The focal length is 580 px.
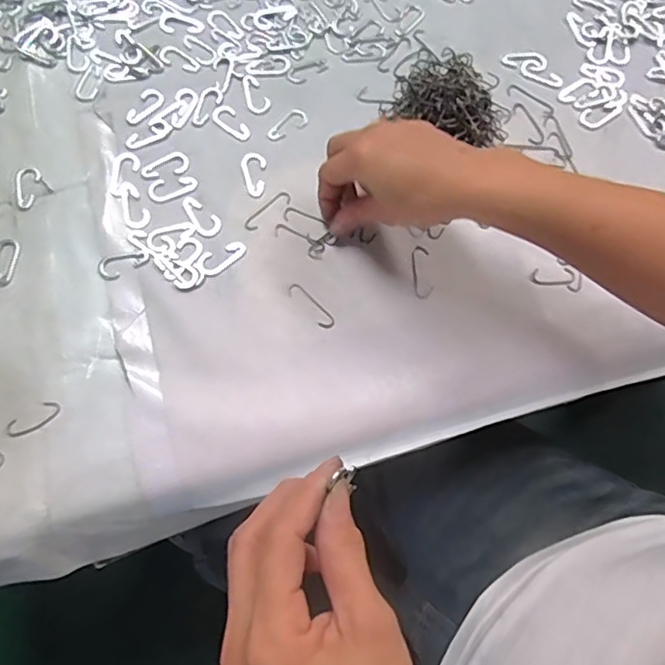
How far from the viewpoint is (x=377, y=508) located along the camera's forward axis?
0.526 metres

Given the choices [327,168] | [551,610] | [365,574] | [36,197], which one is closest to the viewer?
[365,574]

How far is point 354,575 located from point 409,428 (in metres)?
0.176

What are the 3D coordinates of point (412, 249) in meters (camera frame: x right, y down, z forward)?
(0.061, -0.062, 0.436)

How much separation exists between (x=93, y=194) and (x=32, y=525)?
0.241 meters

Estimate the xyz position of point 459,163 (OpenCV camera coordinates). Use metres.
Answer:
(0.076, -0.101, 0.344)

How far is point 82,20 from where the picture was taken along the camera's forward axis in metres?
0.494

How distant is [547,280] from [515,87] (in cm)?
17.7

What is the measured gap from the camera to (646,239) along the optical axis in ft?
1.038

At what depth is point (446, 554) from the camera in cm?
42.9

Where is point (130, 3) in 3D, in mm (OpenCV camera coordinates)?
(-177, -288, 505)

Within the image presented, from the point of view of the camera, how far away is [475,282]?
42.4 cm

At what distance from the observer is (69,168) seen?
44.8cm

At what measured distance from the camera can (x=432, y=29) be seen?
500 mm

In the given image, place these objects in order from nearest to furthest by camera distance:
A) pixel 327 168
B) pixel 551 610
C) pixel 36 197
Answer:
1. pixel 551 610
2. pixel 327 168
3. pixel 36 197

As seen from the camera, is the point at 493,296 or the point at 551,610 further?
the point at 493,296

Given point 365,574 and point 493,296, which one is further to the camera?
point 493,296

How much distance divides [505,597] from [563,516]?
0.089 m

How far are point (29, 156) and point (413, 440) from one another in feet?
1.196

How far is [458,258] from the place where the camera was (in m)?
0.430

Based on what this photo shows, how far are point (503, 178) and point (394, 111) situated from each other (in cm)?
16.5

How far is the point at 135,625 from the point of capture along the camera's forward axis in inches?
45.16
